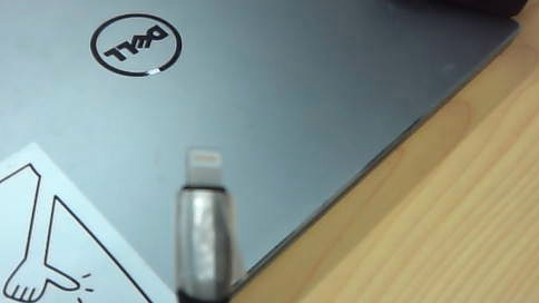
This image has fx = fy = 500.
Question: the round logo, width
Use cm.
Answer: roughly 4.0 cm

Question: Find the depth of the round logo. Use cm.
Answer: roughly 23.0 cm

